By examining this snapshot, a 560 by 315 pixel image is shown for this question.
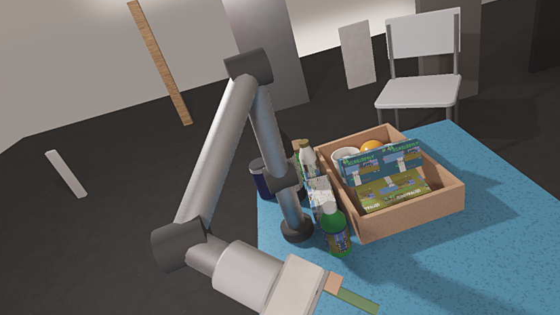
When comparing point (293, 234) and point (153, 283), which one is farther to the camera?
point (153, 283)

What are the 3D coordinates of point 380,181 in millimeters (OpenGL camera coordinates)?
(259, -63, -829)

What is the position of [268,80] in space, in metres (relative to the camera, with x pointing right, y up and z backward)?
(-0.019, 0.134, -0.565)

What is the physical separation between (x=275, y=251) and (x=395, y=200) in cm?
32.4

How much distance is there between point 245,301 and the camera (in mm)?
407

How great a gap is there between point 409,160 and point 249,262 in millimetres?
565

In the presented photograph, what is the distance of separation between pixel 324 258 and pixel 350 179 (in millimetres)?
206

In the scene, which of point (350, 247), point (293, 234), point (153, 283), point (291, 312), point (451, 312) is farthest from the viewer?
point (153, 283)

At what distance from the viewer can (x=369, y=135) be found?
1.048 meters

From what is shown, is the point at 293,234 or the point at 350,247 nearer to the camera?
the point at 350,247

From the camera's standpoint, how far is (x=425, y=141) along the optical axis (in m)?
1.036

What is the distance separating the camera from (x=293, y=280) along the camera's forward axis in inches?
16.10

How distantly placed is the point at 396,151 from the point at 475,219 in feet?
0.768

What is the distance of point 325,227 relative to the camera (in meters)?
0.704

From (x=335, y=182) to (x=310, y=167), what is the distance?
108mm

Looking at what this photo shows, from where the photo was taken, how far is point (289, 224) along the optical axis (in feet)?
2.644

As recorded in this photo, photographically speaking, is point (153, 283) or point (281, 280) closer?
point (281, 280)

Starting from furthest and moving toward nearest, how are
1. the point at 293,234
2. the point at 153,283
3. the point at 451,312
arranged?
the point at 153,283 > the point at 293,234 > the point at 451,312

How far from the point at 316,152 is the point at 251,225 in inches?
44.18

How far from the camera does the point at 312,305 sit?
15.83 inches

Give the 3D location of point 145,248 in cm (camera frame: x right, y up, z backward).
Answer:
(-86.7, -58.6, -211.0)

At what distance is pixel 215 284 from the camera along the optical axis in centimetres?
42.0

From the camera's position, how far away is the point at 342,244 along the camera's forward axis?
0.721 m
